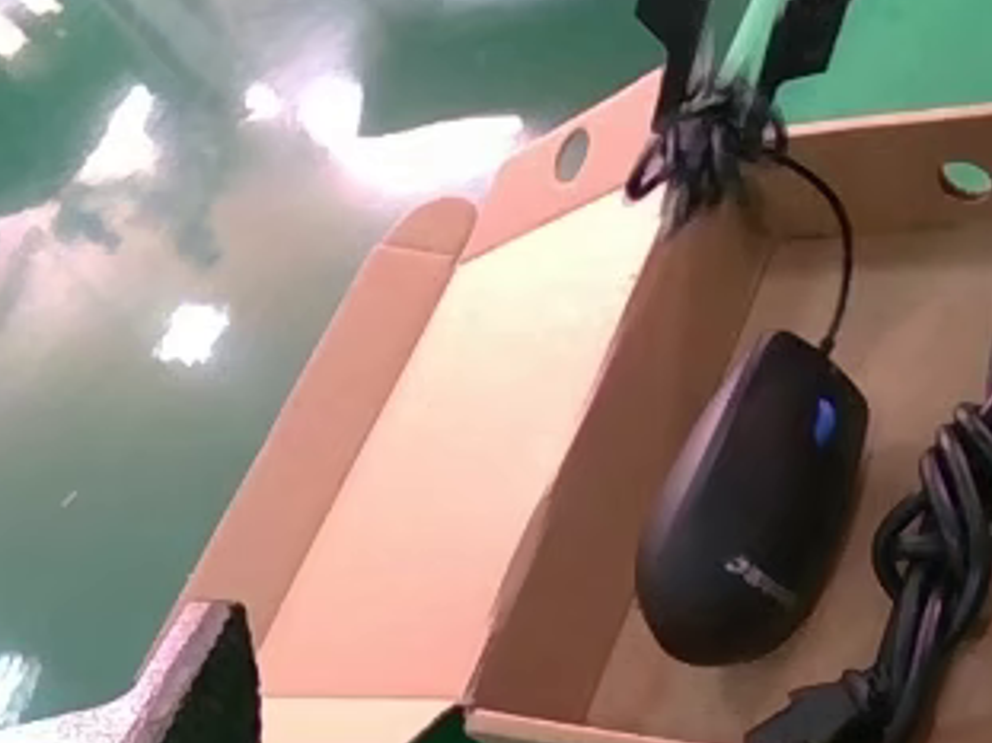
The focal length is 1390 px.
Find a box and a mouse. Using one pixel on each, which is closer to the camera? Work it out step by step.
Box: pixel (419, 546), depth ≈ 57.7 cm
Mouse: pixel (757, 495), depth ≈ 44.2 cm
Depths: 44.2 < 57.7
Closer to the camera: mouse
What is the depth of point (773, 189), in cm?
54.0
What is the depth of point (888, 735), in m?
0.407
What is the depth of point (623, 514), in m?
0.502
